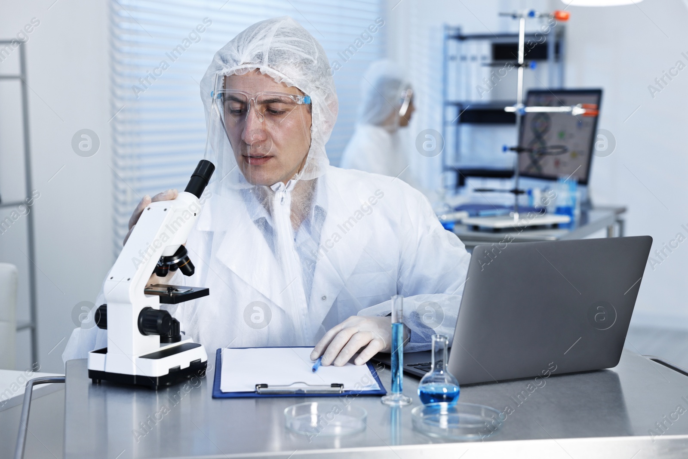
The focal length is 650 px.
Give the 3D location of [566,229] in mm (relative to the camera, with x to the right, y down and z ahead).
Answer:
(893, 2, 2629)

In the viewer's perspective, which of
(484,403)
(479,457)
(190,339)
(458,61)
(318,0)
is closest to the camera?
(479,457)

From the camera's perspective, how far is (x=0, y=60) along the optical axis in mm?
2322

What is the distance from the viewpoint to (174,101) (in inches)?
112

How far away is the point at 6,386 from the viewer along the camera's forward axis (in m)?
1.30

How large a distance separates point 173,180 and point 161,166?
0.10 meters

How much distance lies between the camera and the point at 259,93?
4.67 feet

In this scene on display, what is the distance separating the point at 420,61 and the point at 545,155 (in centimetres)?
157

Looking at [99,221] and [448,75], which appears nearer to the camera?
[99,221]

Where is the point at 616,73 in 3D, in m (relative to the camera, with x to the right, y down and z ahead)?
(1.78, -1.02, 4.25)

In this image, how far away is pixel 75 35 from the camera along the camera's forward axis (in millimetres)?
2496

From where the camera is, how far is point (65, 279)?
2525 millimetres

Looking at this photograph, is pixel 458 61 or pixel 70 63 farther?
pixel 458 61

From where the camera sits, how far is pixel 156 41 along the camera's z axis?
8.91 feet

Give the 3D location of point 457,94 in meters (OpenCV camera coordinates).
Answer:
(0.81, -0.95, 4.64)

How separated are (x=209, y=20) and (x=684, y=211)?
123 inches

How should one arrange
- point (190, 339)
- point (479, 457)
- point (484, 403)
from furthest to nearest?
point (190, 339)
point (484, 403)
point (479, 457)

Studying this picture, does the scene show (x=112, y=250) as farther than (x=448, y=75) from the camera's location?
No

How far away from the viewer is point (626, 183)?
4289mm

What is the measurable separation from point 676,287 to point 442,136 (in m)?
1.80

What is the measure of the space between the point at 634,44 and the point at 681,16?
0.30 meters

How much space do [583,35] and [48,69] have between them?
3384mm

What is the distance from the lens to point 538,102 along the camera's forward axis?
10.9 feet
